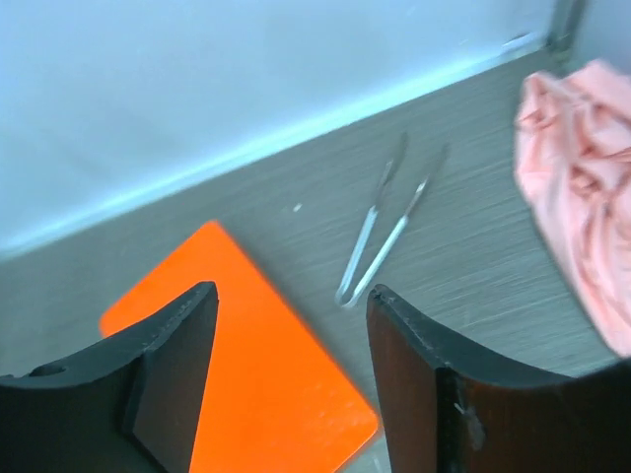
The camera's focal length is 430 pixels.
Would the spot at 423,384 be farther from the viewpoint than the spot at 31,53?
No
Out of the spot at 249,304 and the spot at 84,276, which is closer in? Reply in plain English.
The spot at 249,304 is closest.
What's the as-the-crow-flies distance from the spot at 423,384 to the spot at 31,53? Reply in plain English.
55.7 centimeters or so.
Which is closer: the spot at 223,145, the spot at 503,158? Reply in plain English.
Pretty sure it's the spot at 503,158.
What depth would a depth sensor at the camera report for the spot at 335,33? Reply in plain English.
The camera is 53.4 centimeters from the spot at 335,33.
